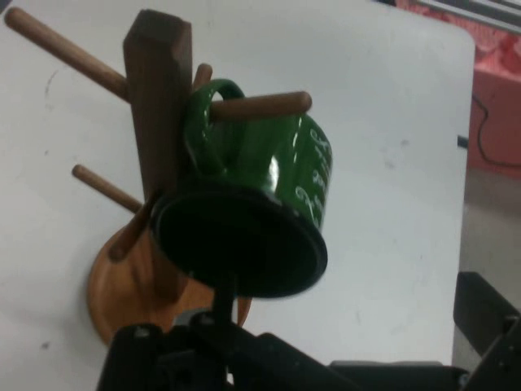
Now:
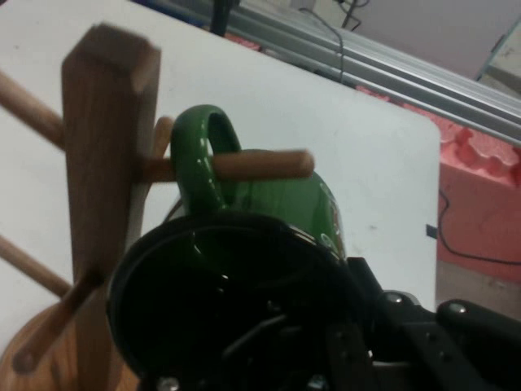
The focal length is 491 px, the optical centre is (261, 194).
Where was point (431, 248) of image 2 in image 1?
[462, 158]
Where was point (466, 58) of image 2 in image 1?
out of view
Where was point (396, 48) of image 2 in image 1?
out of view
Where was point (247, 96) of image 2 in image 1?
[281, 22]
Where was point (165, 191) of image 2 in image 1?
hidden
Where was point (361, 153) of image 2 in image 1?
[394, 71]
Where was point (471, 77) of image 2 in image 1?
out of view
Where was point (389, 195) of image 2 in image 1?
[421, 110]
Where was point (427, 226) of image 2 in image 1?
[459, 137]
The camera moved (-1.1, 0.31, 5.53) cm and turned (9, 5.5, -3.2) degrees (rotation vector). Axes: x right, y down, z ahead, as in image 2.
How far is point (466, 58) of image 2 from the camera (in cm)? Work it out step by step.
Same point in image 1: out of view, so can't triangulate
Depth by eye: about 110.6 cm
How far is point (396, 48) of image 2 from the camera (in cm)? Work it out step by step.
Same point in image 1: out of view, so can't triangulate
Depth by eye: about 111.0 cm
